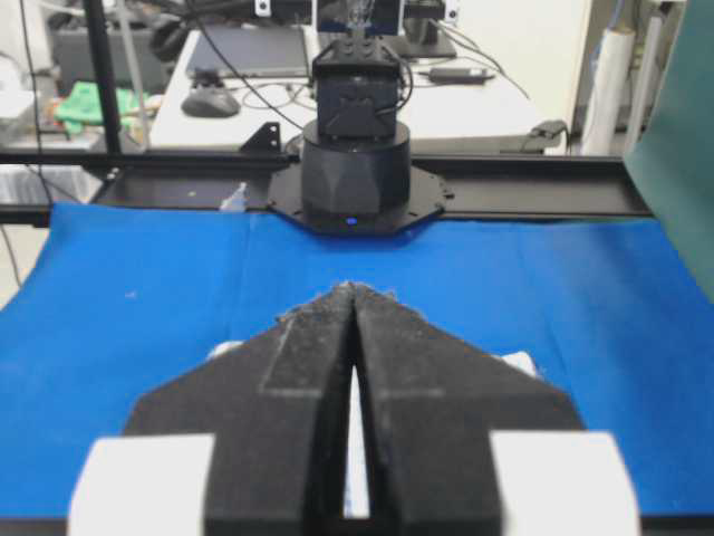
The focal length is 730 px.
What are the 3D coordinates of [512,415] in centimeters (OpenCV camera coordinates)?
(1.8, 1.6, 8.2)

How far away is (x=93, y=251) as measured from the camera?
76.6 centimetres

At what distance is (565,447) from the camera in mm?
78

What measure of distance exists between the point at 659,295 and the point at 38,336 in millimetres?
593

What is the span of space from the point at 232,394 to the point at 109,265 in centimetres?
69.7

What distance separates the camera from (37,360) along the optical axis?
608 millimetres

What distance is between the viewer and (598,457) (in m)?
0.078

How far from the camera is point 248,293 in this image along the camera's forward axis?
27.81 inches

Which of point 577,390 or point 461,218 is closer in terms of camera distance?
point 577,390

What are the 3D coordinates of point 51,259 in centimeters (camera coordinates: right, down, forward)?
(-31.1, -1.9, 74.9)

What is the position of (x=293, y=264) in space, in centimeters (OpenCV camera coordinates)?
(-6.1, -1.5, 75.9)

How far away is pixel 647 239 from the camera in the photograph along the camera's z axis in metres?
0.837

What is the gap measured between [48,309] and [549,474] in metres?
0.664

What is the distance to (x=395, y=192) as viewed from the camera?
843 millimetres

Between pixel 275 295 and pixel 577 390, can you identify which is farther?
pixel 275 295

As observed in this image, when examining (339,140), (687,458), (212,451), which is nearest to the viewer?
(212,451)

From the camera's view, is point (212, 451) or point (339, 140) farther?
point (339, 140)

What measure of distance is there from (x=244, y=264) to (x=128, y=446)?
68.4cm

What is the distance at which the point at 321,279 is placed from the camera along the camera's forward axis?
73.4 centimetres

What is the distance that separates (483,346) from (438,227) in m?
0.742

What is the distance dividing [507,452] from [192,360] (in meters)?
0.046

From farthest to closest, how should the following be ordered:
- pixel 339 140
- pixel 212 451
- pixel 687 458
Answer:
pixel 339 140
pixel 687 458
pixel 212 451

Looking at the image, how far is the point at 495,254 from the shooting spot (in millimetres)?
791
